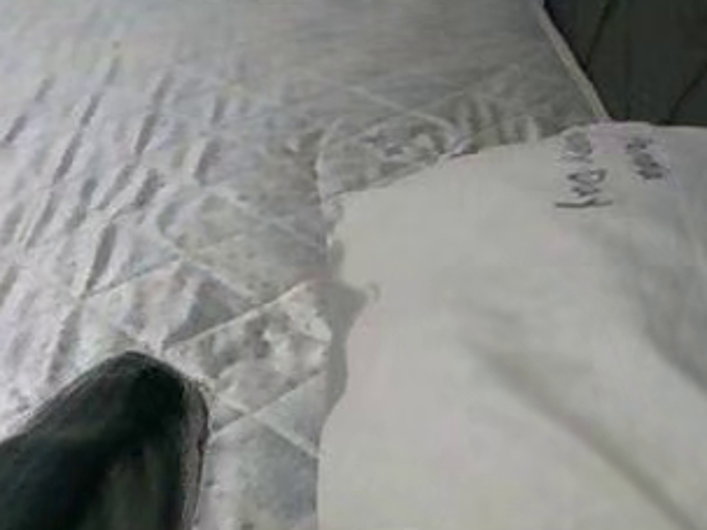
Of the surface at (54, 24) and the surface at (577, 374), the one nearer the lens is the surface at (577, 374).
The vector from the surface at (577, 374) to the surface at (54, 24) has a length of 109 centimeters.
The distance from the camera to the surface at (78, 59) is 122 centimeters.
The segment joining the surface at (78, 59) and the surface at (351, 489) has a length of 90 centimeters.
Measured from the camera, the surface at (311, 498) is 59 centimeters away.
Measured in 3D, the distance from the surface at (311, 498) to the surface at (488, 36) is 86 centimeters.
